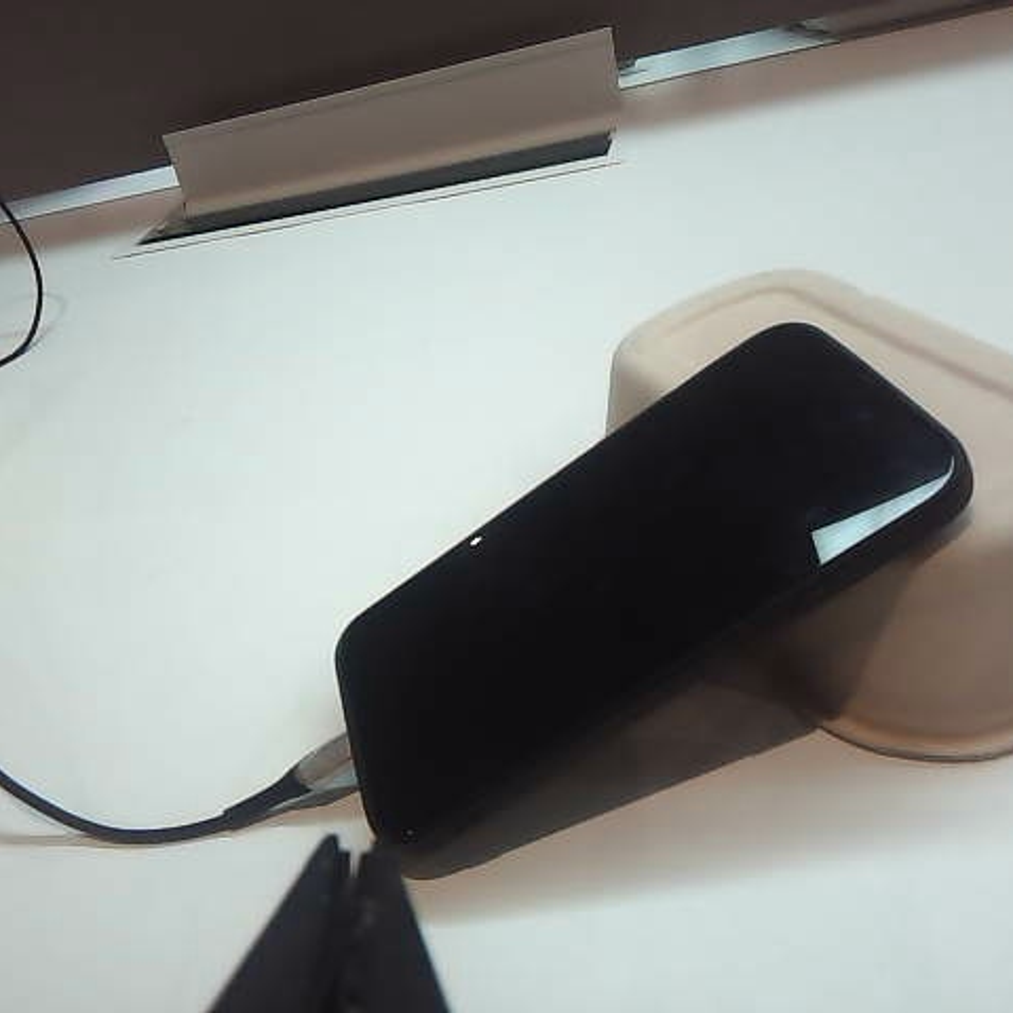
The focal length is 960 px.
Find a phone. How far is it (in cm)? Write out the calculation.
Position in the image: (779, 473)
Opposite edges: (352, 746), (903, 395)
Size in pixels = √((903 - 352)² + (746 - 395)²) = 653 px
Physical size ≈ 16.2 cm
Depth = focal length · physical size / size in pixels = 960 · 16.2 / 653 = 23.8 cm
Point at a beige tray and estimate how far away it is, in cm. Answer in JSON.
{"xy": [967, 653], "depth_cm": 21.7}
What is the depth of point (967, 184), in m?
0.45
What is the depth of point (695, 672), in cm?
21.6
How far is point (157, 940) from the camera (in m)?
0.25
